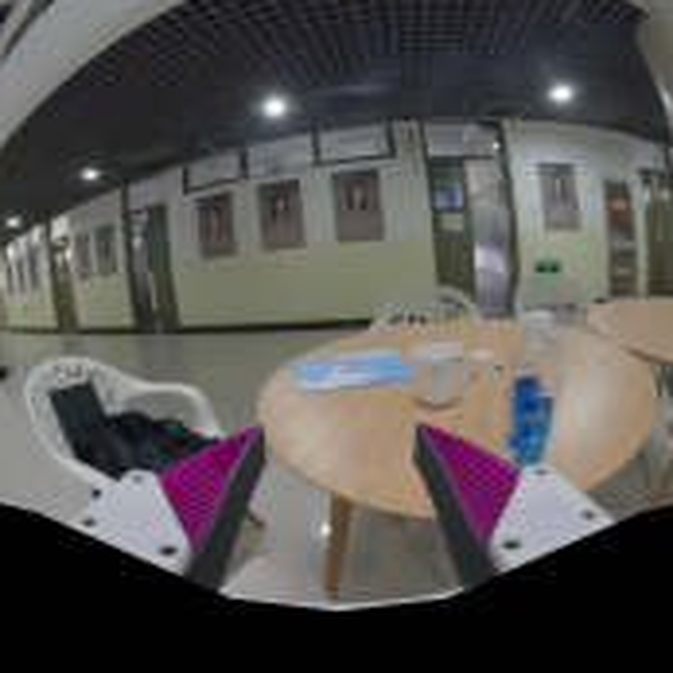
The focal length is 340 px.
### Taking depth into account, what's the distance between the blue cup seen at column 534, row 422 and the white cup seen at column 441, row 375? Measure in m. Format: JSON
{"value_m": 0.26}

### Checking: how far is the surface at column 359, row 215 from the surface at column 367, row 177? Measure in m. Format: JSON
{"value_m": 0.53}

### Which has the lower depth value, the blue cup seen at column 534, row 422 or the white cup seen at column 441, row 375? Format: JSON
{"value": "blue cup"}

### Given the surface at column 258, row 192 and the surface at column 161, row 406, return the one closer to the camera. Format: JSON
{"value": "surface at column 161, row 406"}

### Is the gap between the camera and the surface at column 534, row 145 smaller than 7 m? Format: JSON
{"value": true}

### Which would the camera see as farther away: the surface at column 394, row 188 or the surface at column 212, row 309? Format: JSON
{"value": "surface at column 212, row 309"}

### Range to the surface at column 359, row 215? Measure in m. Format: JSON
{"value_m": 4.16}

